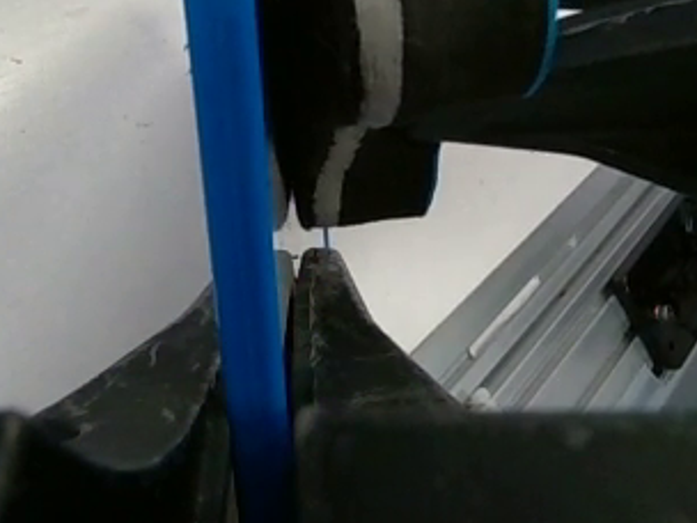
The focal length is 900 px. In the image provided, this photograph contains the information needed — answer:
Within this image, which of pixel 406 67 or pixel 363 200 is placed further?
pixel 363 200

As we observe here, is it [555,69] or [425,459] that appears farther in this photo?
[555,69]

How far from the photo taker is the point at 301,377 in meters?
0.091

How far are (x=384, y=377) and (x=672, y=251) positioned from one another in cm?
53.0

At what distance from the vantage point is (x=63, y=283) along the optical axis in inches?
13.29

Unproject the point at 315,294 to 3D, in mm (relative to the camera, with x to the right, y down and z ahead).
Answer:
(-4, 4, 119)

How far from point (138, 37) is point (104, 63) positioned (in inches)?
0.86

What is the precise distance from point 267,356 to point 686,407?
0.539 m

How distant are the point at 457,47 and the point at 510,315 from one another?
1.383 feet

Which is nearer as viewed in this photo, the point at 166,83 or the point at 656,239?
the point at 166,83

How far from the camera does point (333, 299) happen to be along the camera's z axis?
11.7 cm

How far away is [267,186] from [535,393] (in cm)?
43.1

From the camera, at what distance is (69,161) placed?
0.348m

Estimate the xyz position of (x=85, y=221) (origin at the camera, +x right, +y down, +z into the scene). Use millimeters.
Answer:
(-102, -16, 347)

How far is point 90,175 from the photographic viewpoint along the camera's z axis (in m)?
0.352

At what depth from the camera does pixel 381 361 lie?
0.315 feet

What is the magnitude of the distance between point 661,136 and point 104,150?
27.4 cm

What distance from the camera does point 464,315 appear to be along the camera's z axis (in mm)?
468

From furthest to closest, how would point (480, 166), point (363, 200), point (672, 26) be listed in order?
point (480, 166) → point (363, 200) → point (672, 26)

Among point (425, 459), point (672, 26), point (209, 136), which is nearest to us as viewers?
point (425, 459)

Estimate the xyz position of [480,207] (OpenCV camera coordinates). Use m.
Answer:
(0.071, -0.030, 0.491)

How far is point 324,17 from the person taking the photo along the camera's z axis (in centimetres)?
8.4

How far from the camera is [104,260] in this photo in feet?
1.146
